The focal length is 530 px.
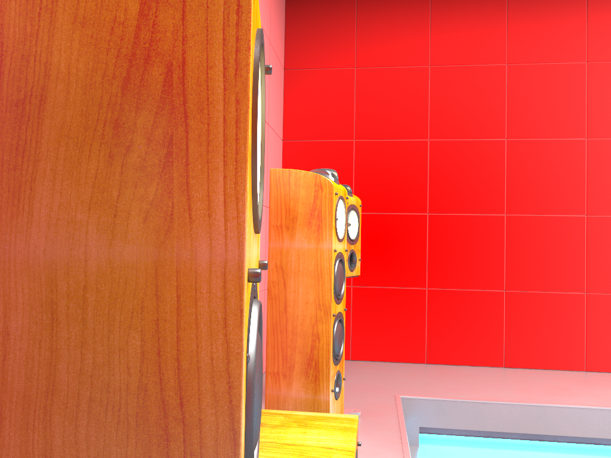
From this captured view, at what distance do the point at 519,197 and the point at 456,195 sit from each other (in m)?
0.40

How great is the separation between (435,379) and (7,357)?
306 cm

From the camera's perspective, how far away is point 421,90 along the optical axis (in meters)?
3.57

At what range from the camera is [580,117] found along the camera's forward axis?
344 centimetres

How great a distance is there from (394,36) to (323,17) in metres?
0.51

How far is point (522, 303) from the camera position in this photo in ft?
11.3

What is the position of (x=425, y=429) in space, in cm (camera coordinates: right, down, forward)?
(66, 111, 292)

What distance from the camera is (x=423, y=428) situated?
2.92 m

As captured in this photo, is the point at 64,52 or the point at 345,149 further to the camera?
the point at 345,149

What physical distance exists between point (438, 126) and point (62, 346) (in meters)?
3.48

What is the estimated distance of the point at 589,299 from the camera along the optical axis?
3.40 meters

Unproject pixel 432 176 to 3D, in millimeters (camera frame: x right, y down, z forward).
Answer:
(850, -350, 3547)

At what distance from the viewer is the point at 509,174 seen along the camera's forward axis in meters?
3.48

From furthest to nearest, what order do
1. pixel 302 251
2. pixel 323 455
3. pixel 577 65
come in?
1. pixel 577 65
2. pixel 302 251
3. pixel 323 455

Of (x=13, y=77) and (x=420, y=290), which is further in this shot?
(x=420, y=290)

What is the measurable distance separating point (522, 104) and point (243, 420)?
3603 millimetres

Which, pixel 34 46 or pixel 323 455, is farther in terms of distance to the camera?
pixel 323 455

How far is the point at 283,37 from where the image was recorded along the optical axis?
12.0ft

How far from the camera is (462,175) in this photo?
11.6 ft

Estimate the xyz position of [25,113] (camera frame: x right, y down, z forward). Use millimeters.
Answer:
(-172, -71, 325)

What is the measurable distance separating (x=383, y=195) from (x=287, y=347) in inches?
78.5

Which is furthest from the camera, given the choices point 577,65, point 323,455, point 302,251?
point 577,65

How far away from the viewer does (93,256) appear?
12.8 inches
